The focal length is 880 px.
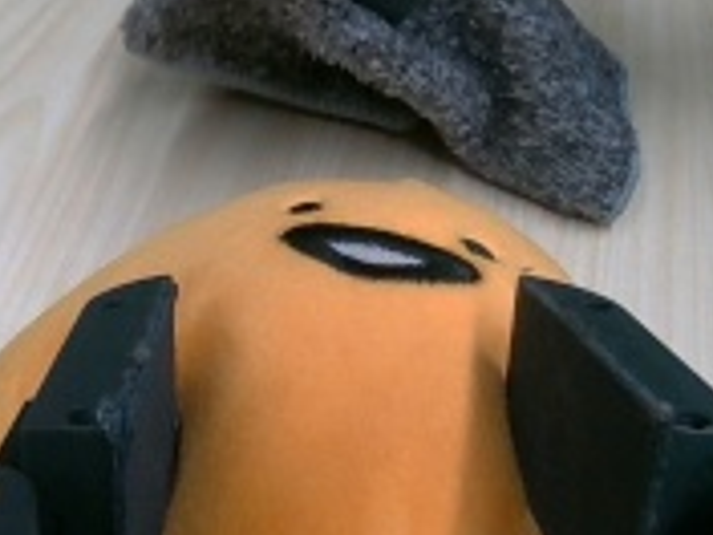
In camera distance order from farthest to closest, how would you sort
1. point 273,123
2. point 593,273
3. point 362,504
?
1. point 273,123
2. point 593,273
3. point 362,504

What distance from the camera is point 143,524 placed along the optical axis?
7.8 cm

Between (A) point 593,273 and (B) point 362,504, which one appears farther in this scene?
(A) point 593,273

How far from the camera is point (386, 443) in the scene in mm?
94

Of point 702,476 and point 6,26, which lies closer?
point 702,476

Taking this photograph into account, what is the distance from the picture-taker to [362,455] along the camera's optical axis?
93 mm

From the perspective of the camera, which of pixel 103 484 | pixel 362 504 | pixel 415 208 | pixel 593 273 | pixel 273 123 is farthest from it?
pixel 273 123

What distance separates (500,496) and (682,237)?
21.0 centimetres

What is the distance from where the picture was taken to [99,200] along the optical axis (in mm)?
260

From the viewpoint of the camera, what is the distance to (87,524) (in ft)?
0.23

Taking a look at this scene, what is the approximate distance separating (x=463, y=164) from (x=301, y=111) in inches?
2.26

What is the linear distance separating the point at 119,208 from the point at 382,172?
0.276ft

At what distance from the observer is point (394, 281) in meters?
0.12

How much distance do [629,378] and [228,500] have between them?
42 millimetres

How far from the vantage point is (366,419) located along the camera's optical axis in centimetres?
9.5

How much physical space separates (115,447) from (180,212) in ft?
0.65

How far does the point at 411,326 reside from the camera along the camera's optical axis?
10.7 centimetres

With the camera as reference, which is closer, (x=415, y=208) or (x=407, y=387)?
(x=407, y=387)

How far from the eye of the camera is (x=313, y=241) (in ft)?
0.41

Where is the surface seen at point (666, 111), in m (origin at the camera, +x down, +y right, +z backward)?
(-0.055, 0.109, -0.325)

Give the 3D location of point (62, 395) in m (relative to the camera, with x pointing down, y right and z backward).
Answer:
(0.011, -0.025, -0.073)

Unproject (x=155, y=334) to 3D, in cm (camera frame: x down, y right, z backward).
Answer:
(0.7, -2.0, -8.8)
